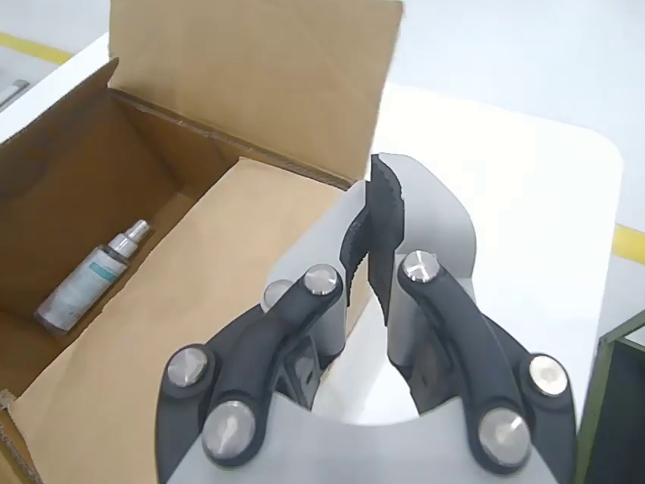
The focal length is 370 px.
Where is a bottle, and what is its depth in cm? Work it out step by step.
Position in the image: (100, 271)
Opposite edges: (82, 262), (109, 286)
Apparent size = sqrt((109 - 82)**2 + (286 - 262)**2) = 36 px
True size ~ 3.8 cm
Depth = focal length * true size / apparent size = 370 * 3.8 / 36 = 39.1 cm
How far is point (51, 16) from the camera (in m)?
2.25
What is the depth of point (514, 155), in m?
0.45
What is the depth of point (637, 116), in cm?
125.2
